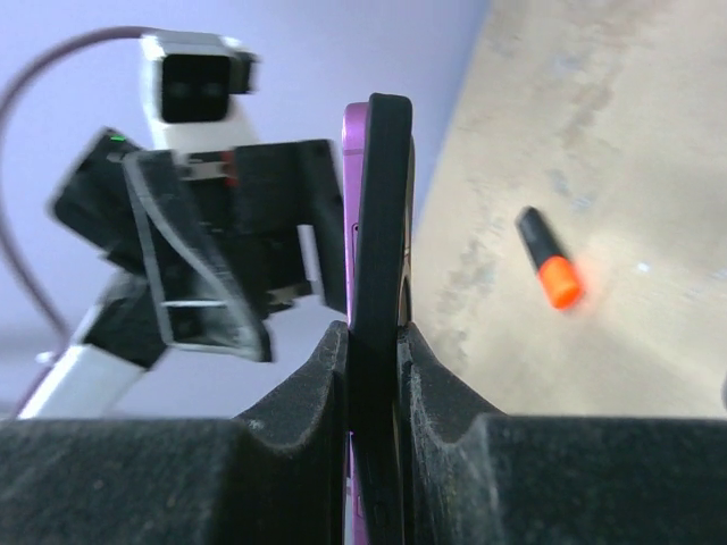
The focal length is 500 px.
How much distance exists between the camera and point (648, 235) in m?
0.309

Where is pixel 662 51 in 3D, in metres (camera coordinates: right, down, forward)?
(0.203, -0.150, 0.327)

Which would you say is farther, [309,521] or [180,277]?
[180,277]

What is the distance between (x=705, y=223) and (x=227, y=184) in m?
0.272

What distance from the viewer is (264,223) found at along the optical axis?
0.285m

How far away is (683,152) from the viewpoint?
0.295 meters

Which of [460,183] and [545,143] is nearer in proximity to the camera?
[545,143]

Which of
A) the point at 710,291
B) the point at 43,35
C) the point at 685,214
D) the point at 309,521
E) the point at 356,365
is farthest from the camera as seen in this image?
the point at 43,35

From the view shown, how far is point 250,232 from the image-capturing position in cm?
28.1

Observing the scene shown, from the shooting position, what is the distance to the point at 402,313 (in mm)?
133

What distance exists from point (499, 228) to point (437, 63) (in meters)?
0.294

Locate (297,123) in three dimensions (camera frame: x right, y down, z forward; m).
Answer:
(-0.088, -0.198, 0.660)

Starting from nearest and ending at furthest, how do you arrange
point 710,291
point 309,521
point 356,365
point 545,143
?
point 309,521, point 356,365, point 710,291, point 545,143

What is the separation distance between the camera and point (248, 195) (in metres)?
0.281

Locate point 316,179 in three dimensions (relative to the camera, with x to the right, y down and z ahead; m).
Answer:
(-0.027, -0.053, 0.286)

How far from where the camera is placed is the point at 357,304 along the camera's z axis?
12.5 centimetres

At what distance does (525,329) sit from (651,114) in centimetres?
18.8

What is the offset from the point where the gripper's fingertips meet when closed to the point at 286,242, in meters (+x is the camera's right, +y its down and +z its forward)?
(-0.049, -0.036, 0.151)

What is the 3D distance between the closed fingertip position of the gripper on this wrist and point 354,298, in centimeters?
2.7

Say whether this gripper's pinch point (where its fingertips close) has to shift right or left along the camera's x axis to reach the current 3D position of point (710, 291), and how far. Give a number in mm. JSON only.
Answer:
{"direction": "right", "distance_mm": 186}

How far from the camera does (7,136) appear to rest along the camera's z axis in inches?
23.83

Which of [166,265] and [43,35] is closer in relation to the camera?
[166,265]

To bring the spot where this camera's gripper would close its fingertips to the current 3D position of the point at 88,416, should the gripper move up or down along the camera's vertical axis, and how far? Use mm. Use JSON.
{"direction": "down", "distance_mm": 102}

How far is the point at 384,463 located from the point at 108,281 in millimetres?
669

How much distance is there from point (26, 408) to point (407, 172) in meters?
0.430

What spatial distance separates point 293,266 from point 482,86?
400 mm

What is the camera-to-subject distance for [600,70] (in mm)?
386
